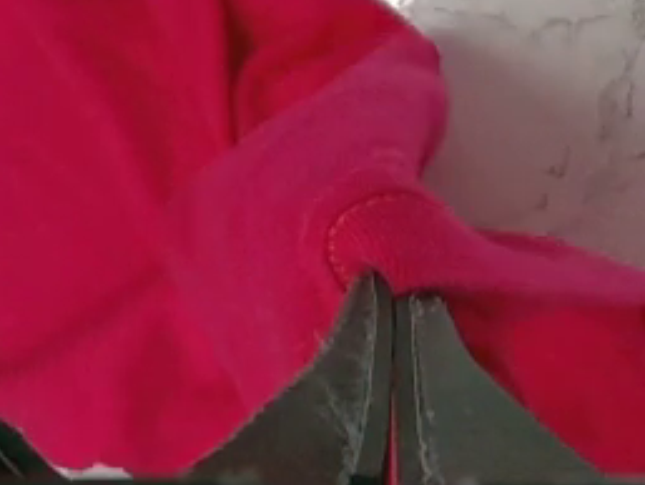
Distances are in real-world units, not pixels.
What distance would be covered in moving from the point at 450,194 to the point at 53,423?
0.194m

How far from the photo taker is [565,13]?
12.43 inches

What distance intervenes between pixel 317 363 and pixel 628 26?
236 mm

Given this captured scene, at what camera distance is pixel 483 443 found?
0.087 m

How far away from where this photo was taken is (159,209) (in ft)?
1.268

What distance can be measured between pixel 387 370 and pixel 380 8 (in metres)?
0.250

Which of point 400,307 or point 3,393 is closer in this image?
point 400,307

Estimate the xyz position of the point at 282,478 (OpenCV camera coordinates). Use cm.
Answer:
(-0.3, 1.9, 8.1)

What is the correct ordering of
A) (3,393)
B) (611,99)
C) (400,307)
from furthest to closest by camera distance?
1. (3,393)
2. (611,99)
3. (400,307)

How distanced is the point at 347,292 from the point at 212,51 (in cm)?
23.4

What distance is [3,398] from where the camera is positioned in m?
0.435

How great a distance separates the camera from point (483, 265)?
153mm

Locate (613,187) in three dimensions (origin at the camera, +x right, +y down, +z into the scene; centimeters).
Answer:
(9.7, -1.8, 32.1)

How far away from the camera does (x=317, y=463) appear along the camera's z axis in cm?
8.4

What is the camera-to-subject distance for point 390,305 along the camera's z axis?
13.5 cm

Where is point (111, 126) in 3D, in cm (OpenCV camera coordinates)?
(-8.1, -4.5, 38.8)

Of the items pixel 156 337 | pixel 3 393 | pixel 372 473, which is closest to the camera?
pixel 372 473

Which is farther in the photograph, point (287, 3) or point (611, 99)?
point (287, 3)

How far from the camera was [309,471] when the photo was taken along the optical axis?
8.2 cm

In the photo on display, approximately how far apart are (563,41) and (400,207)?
7.32 inches

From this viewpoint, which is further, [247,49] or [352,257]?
[247,49]

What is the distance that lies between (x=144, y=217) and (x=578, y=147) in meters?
0.172

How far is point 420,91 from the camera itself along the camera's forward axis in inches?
12.67
